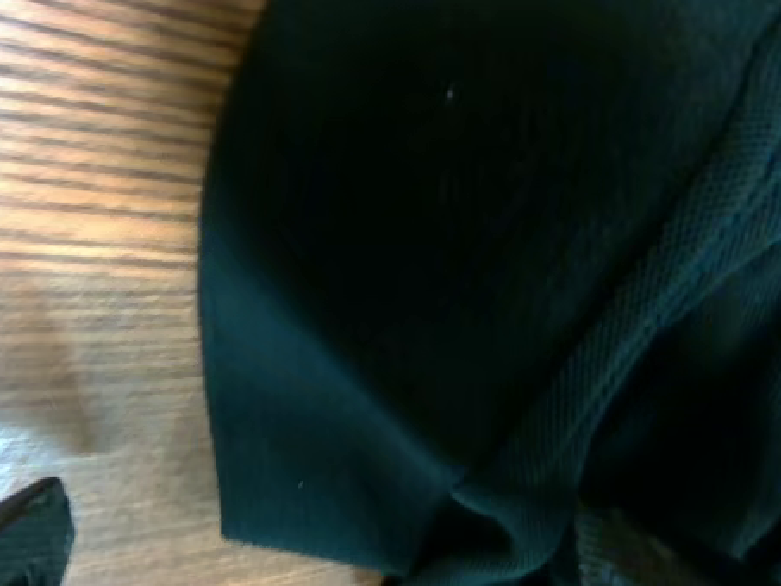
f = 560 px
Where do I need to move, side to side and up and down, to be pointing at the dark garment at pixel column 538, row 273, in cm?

4.0 to the right and 3.2 up

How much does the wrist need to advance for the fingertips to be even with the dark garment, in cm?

2.6

